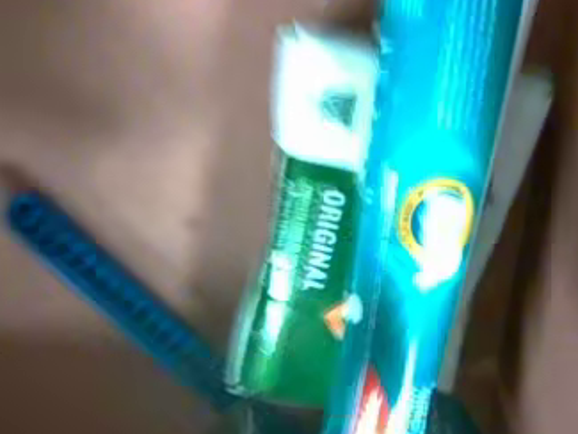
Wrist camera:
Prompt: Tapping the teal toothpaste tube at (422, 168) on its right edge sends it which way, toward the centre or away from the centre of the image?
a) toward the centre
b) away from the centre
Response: a)

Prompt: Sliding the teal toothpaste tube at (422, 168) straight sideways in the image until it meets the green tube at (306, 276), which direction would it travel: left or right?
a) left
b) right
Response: a)

